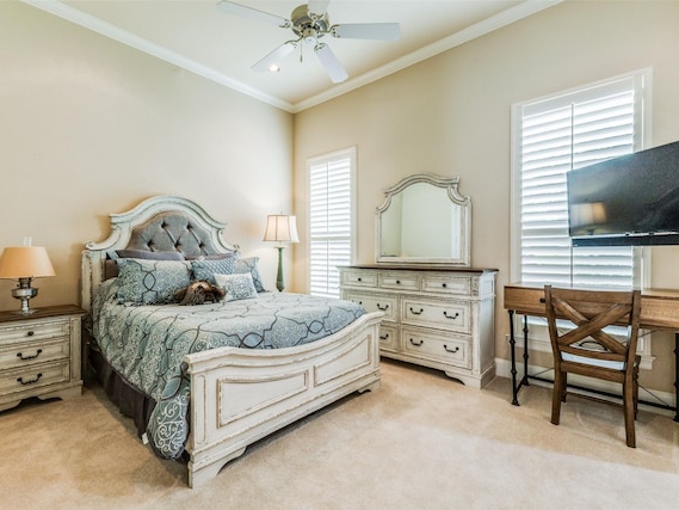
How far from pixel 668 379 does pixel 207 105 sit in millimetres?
4868

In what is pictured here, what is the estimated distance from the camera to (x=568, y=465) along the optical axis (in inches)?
72.6

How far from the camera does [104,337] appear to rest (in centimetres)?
253

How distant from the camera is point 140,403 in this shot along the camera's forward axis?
1.99m

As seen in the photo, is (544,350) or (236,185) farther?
(236,185)

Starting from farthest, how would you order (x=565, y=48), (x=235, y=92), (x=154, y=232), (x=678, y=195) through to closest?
(x=235, y=92)
(x=154, y=232)
(x=565, y=48)
(x=678, y=195)

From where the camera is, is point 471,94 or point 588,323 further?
point 471,94

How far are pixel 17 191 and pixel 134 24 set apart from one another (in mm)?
1831

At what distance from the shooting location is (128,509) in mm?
1457

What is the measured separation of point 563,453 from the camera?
76.8 inches

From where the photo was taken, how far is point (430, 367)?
123 inches

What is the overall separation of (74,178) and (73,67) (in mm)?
990

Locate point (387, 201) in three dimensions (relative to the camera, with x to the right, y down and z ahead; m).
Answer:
(0.54, -0.62, 3.90)

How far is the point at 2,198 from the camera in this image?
2585 millimetres

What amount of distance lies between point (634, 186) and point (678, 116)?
63 cm

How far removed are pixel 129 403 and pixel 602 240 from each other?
11.2 ft

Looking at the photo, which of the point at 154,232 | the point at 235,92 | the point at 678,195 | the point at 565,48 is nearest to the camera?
the point at 678,195

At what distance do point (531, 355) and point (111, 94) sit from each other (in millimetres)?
4543

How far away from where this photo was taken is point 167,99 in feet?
11.7

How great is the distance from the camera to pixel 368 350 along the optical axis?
2732mm

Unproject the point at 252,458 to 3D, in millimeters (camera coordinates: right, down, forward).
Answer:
(-485, 1123, 1863)

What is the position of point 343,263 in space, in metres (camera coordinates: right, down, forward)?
(0.04, 0.11, 4.38)
